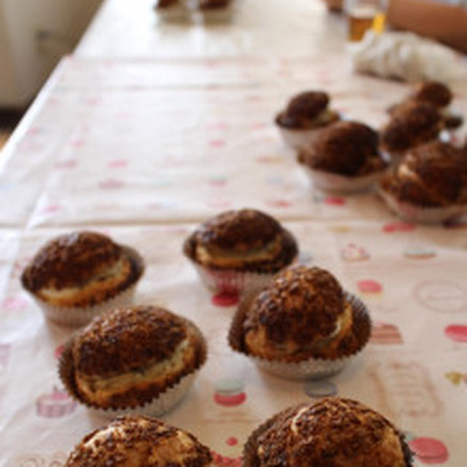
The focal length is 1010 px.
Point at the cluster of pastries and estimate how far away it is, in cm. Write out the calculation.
Pixel: (384, 152)
Edges: (276, 124), (463, 171)
Apparent size = sqrt((463 - 276)**2 + (171 - 124)**2) = 193 px
True size ~ 13.4 cm
Depth = focal length * true size / apparent size = 1010 * 13.4 / 193 = 70.1 cm
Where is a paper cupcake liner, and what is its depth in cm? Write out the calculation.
Pixel: (147, 406)
Edges: (66, 387), (193, 382)
Apparent size = sqrt((193 - 66)**2 + (387 - 382)**2) = 127 px
True size ~ 6.2 cm
Depth = focal length * true size / apparent size = 1010 * 6.2 / 127 = 49.3 cm
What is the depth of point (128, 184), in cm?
73.8
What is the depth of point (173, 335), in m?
0.50
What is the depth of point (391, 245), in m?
0.64
